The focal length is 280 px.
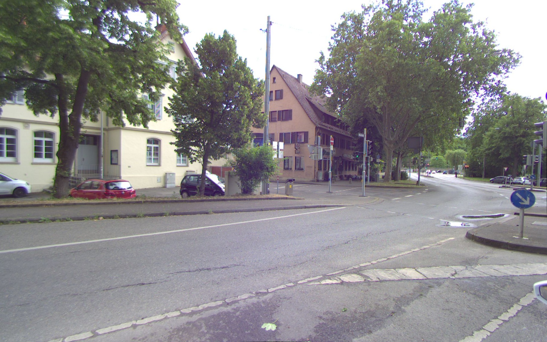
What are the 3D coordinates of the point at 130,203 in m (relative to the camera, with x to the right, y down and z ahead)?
(-4.98, 0.99, 9.60)

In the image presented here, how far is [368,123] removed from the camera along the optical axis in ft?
114

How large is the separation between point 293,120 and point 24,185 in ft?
85.4

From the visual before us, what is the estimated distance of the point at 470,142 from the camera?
7577 centimetres

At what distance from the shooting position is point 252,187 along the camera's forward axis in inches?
602

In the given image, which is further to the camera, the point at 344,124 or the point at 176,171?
the point at 344,124

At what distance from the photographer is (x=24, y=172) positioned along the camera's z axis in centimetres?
1888

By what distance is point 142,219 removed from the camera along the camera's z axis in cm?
776

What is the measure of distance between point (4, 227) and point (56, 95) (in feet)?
23.7

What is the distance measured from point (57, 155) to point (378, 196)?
15669 mm

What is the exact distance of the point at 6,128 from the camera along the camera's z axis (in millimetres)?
20861

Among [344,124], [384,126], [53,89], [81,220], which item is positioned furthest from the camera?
[344,124]

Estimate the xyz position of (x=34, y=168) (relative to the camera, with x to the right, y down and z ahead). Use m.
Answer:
(-16.56, -0.32, 19.24)

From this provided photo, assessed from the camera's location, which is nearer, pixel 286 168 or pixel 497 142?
pixel 286 168

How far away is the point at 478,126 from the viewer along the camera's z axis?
7578 cm

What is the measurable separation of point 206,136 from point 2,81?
833cm

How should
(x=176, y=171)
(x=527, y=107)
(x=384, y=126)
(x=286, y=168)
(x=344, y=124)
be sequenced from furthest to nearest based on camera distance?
(x=527, y=107)
(x=344, y=124)
(x=286, y=168)
(x=384, y=126)
(x=176, y=171)

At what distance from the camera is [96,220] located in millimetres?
7374

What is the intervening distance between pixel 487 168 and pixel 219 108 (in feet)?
303

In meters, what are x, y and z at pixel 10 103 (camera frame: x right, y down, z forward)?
(-17.19, -4.36, 18.21)

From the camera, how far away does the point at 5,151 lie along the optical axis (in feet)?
68.5

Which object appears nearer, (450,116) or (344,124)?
(450,116)

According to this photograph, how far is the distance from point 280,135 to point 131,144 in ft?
61.0
